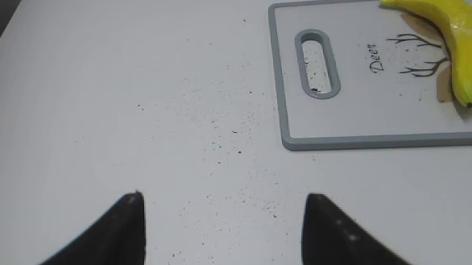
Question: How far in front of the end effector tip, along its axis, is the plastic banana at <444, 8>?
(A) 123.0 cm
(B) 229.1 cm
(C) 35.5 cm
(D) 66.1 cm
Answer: (C)

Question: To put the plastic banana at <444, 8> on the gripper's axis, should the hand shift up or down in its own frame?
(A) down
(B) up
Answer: (B)

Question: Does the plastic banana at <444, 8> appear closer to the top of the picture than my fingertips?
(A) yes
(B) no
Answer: (A)

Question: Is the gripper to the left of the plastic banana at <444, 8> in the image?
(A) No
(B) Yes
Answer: (B)

